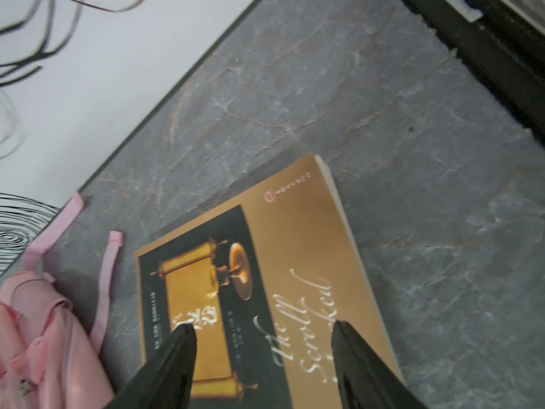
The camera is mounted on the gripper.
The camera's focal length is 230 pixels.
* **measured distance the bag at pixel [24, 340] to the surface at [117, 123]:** 280 mm
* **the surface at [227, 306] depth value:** 172 mm
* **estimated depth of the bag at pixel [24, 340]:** 258 mm
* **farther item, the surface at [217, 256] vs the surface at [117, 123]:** the surface at [117, 123]
